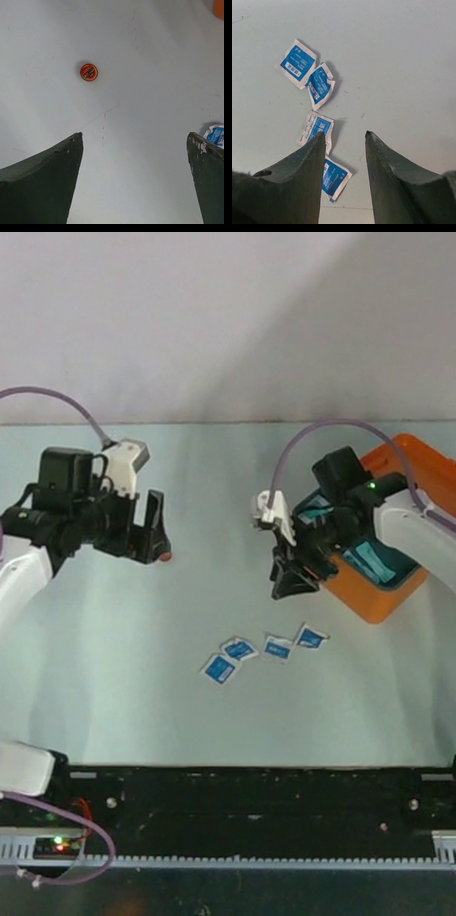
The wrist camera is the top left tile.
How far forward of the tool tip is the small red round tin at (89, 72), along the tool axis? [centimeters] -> ~15.4 centimeters.
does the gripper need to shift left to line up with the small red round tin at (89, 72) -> Yes.
